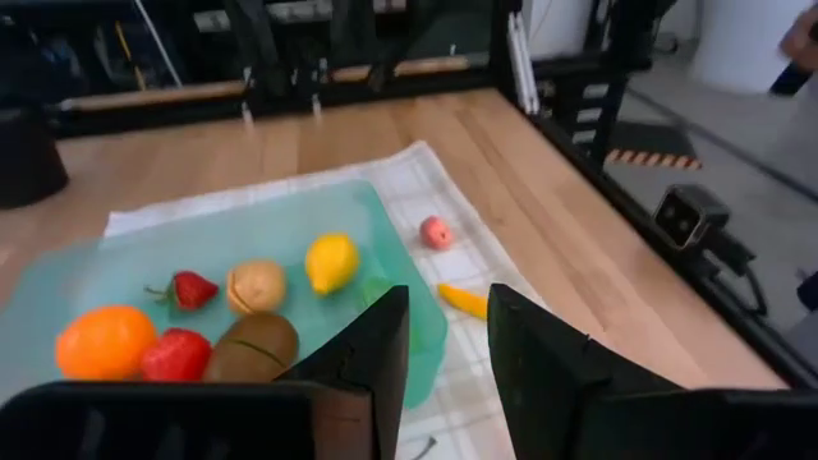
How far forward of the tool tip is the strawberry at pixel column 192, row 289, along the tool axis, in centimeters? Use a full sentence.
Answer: Along the gripper's pointing direction, the strawberry at pixel column 192, row 289 lies ahead of the fingertips by 19.4 centimeters.
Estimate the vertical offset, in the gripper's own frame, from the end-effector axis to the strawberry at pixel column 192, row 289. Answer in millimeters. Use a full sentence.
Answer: The gripper's vertical error to the strawberry at pixel column 192, row 289, expressed in its own frame, is 97 millimeters down.
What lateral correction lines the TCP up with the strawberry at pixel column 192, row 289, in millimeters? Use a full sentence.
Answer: The lateral offset of the strawberry at pixel column 192, row 289 from the gripper fingertips is 185 millimeters left.
